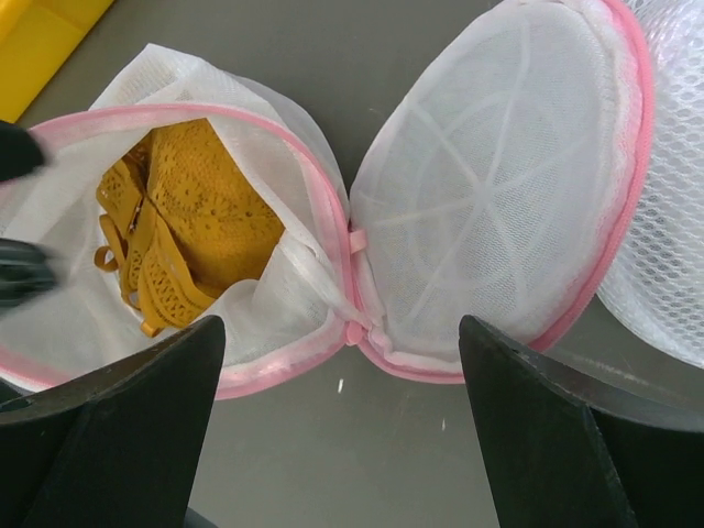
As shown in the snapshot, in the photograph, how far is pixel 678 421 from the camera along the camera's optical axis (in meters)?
0.065

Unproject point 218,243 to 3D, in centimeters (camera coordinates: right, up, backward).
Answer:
(-6.7, 1.2, -21.6)

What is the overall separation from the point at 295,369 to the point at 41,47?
328 mm

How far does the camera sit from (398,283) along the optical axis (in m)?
0.200

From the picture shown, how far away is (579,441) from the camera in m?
0.073

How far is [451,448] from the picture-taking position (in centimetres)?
22.9

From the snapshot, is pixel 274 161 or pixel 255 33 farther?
pixel 255 33

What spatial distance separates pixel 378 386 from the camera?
9.62 inches

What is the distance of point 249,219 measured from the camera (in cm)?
21.1

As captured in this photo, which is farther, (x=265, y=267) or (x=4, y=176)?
(x=265, y=267)

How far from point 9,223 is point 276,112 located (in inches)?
5.32

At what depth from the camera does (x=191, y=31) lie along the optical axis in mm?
308

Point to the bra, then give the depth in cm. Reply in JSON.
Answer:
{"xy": [187, 226], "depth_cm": 21.6}

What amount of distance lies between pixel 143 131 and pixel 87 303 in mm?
94

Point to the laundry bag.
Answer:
(497, 187)

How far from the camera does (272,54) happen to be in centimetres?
28.4

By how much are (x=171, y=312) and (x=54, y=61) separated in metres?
0.265

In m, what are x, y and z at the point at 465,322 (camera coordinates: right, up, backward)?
(0.038, -0.018, -0.143)

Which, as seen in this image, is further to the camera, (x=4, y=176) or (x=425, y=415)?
(x=425, y=415)
